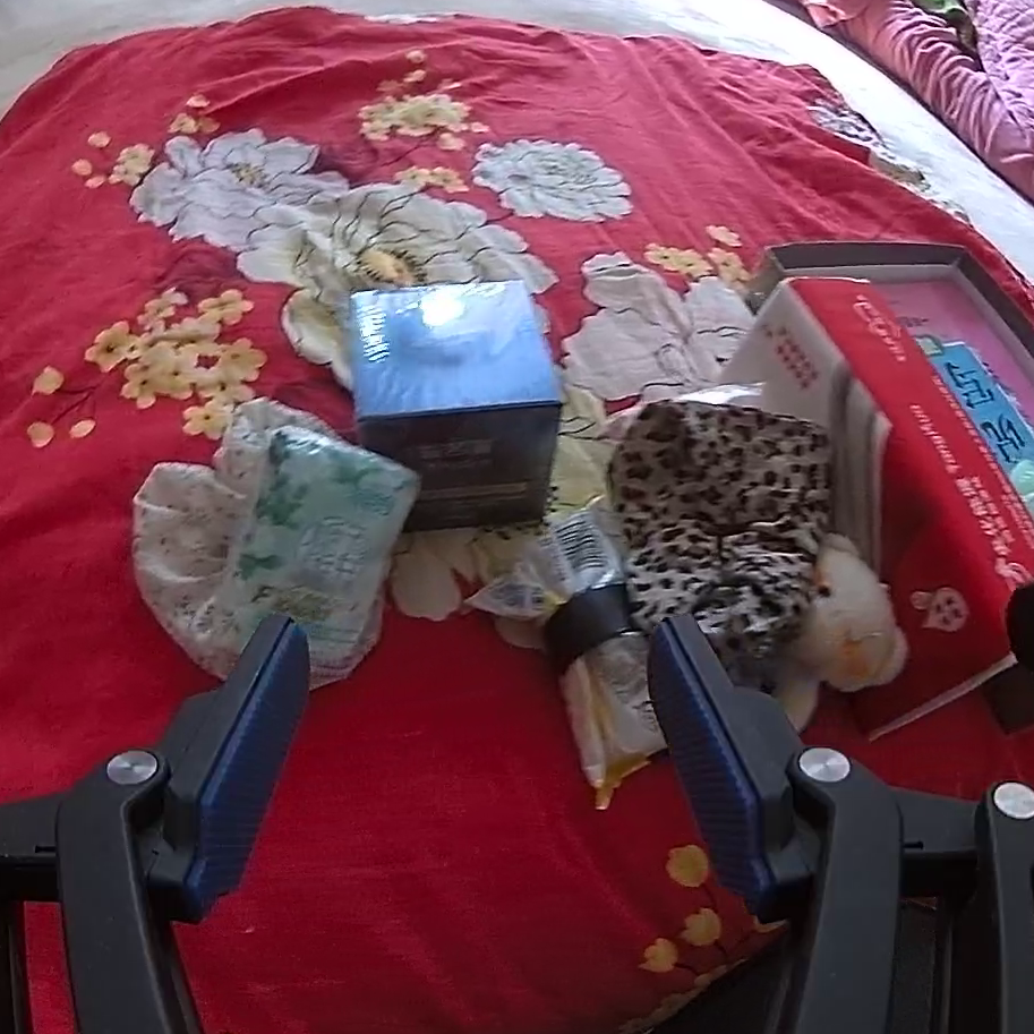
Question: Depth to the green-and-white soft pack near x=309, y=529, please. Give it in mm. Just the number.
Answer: 215

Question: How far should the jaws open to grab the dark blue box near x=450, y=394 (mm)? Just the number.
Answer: 73

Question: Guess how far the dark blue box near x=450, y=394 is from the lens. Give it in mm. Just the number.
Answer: 247

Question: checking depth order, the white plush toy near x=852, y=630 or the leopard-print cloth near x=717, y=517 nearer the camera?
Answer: white plush toy

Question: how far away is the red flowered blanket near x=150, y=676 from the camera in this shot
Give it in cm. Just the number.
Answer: 22.3

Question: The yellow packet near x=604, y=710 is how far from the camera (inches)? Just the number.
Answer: 8.7

